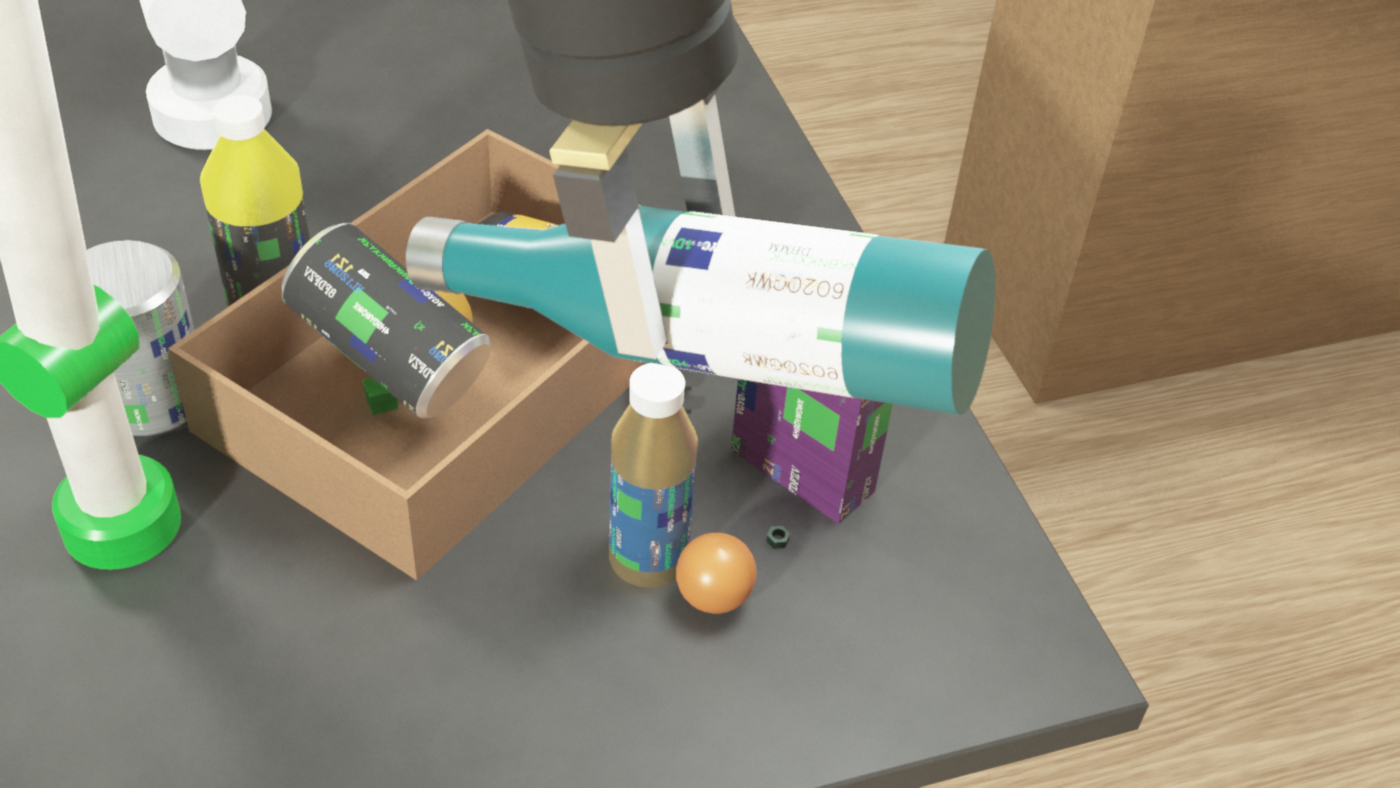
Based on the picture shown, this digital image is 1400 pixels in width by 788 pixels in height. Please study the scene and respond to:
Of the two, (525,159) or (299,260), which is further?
(525,159)

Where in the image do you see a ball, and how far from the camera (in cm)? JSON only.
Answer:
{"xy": [716, 573], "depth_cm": 90.6}

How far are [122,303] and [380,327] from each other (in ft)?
0.516

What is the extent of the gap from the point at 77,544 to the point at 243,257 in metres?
0.220

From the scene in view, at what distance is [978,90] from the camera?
1984 millimetres

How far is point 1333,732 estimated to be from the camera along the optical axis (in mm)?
1668

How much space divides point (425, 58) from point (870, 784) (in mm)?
765

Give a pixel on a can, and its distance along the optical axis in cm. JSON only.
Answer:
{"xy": [385, 320], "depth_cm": 94.1}

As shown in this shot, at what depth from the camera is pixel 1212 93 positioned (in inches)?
66.75

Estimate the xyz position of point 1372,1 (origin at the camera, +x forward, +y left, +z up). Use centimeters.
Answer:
(167.3, -72.3, 42.2)

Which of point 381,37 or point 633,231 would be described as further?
point 381,37

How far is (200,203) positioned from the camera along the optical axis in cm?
118.4

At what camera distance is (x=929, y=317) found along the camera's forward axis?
1.748 ft

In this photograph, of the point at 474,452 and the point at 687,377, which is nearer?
the point at 474,452

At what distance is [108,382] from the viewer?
86.4 cm

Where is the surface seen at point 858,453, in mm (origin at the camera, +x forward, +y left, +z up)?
(954, -97, -37)

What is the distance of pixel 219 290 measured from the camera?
3.664 ft

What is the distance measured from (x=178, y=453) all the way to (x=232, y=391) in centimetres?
8.8

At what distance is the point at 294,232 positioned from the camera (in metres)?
1.034
